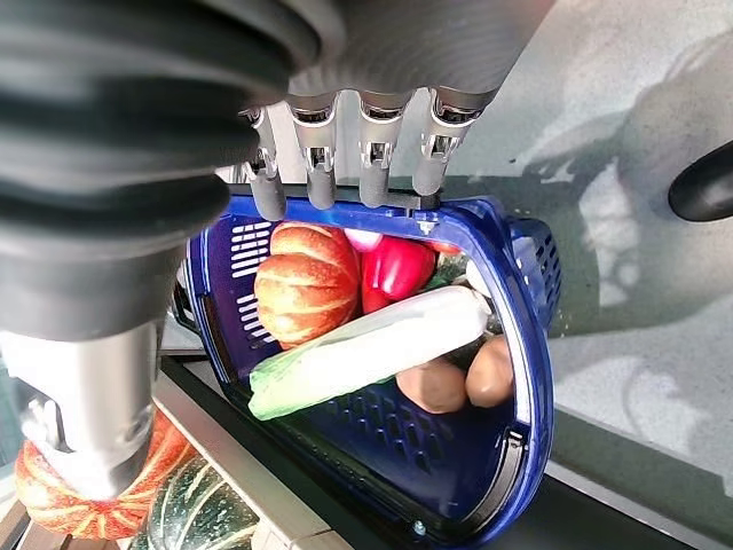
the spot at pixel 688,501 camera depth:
54.1 centimeters
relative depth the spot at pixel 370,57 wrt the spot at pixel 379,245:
-40.3 centimeters
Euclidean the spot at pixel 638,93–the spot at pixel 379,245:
38.6 centimeters
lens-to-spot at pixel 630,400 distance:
56.4 centimeters
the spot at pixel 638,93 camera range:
46.5 centimeters
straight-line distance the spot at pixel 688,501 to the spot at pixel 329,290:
62.9 centimeters
